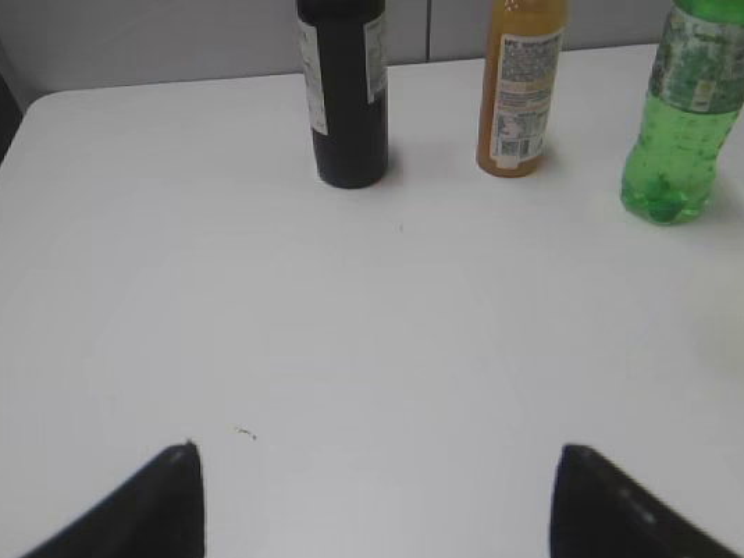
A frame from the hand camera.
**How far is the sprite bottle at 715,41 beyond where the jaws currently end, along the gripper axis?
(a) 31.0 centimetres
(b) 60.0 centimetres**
a

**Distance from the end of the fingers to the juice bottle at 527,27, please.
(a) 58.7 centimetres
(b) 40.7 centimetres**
b

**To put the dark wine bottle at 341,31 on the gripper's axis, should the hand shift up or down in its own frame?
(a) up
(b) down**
a

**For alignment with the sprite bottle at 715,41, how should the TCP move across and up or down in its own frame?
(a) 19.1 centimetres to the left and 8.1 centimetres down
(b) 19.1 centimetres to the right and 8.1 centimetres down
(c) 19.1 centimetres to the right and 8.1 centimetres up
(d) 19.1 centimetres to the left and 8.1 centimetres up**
c

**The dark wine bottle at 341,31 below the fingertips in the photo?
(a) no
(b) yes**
a

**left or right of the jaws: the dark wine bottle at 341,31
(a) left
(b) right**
a

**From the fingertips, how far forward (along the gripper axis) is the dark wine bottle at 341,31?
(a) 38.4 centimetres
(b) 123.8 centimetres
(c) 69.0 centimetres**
a

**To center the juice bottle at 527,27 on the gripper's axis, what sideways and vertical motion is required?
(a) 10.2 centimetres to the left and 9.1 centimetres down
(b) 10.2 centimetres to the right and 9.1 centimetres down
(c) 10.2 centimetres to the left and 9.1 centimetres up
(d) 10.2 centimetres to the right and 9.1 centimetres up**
d

